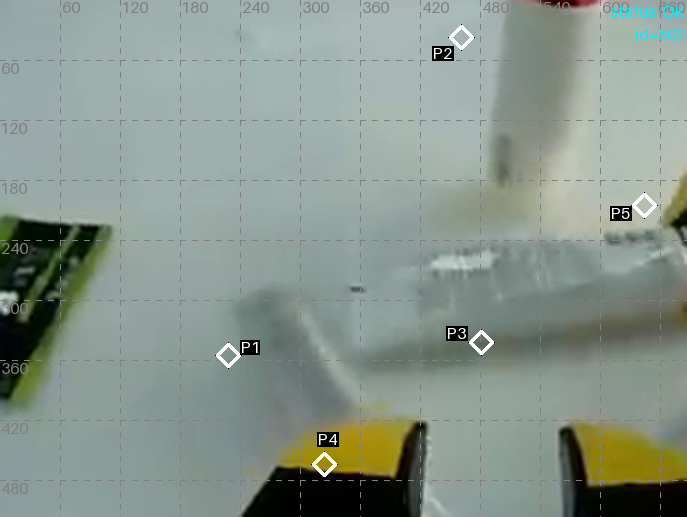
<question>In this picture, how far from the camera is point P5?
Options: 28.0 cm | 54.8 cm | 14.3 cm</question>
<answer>28.0 cm</answer>
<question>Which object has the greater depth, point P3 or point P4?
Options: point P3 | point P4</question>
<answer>point P3</answer>
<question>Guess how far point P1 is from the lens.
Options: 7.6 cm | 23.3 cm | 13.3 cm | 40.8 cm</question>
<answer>23.3 cm</answer>
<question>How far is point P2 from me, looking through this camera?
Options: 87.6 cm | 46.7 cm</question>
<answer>46.7 cm</answer>
